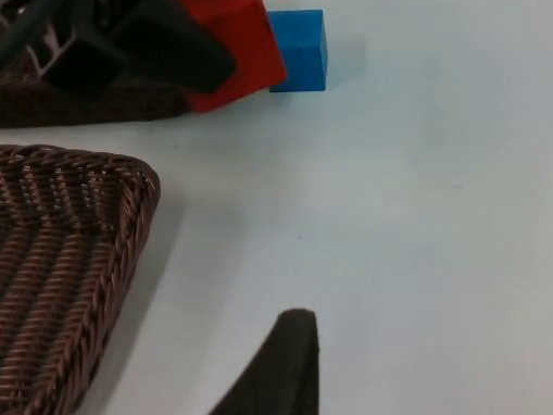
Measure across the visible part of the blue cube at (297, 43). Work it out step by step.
True span ≈ 6.7 cm
Opposite edges: (297, 11), (299, 92)
Span in the image = √((299 − 297)² + (92 − 11)²) = 81 px
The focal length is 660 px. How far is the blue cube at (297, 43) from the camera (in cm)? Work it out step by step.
Distance = focal length × true span ÷ span in the image = 660 × 6.7 ÷ 81 = 54.6 cm
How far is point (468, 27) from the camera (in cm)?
61.5
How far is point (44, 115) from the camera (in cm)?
54.2
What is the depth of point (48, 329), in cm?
42.2
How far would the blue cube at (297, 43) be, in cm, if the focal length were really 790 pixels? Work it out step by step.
Distance = focal length × true span ÷ span in the image = 790 × 6.7 ÷ 81 = 65.3 cm
